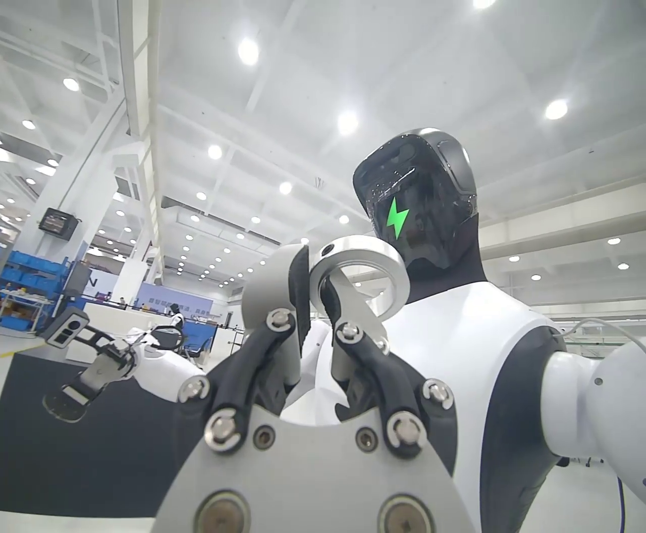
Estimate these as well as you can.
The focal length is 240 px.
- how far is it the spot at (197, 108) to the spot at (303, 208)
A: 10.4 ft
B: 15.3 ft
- A
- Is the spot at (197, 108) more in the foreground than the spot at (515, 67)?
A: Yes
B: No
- B
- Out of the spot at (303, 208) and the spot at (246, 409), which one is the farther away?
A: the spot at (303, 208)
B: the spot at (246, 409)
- A
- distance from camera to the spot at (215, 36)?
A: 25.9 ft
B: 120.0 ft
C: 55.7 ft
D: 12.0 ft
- D
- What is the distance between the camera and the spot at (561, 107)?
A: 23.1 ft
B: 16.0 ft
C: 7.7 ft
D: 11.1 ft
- D
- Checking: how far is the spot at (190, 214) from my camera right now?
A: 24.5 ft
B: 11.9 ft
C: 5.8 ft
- A
